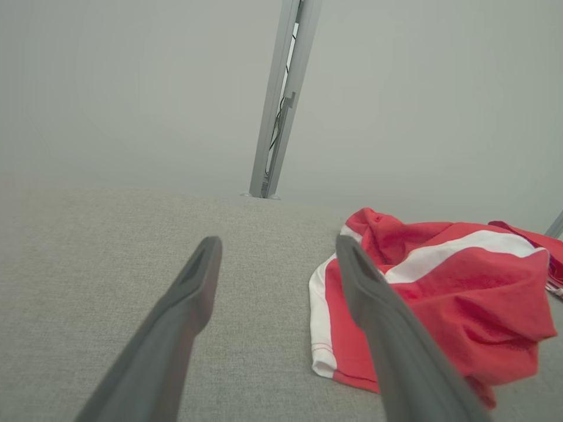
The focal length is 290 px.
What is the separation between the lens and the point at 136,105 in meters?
0.61

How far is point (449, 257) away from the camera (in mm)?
241

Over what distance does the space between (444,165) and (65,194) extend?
853mm

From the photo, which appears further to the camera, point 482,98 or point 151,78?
point 482,98

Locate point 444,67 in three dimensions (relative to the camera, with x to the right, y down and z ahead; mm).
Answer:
(382, -337, 664)

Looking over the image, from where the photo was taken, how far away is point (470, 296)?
0.633 feet

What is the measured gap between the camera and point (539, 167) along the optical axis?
0.85m

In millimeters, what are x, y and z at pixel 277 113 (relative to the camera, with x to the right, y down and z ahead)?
(-9, -225, 671)

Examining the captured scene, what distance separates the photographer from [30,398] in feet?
0.53

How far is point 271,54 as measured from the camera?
0.60 m

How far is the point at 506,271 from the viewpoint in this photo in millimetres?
205

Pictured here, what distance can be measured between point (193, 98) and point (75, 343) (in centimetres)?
54.0

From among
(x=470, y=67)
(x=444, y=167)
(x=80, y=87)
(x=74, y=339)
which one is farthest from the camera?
(x=444, y=167)

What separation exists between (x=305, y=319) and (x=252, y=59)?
54.1cm

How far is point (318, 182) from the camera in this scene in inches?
30.66

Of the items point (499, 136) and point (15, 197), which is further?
point (499, 136)

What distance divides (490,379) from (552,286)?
33.3 centimetres

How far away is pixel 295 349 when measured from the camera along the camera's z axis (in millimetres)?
226

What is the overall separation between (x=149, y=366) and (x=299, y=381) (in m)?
0.18

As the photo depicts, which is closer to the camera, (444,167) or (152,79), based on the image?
(152,79)

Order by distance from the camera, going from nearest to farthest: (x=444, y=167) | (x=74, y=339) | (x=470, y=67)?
(x=74, y=339), (x=470, y=67), (x=444, y=167)

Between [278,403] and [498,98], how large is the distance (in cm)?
87.5

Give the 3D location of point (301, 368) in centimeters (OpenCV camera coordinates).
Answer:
(1.4, 11.5, 21.4)
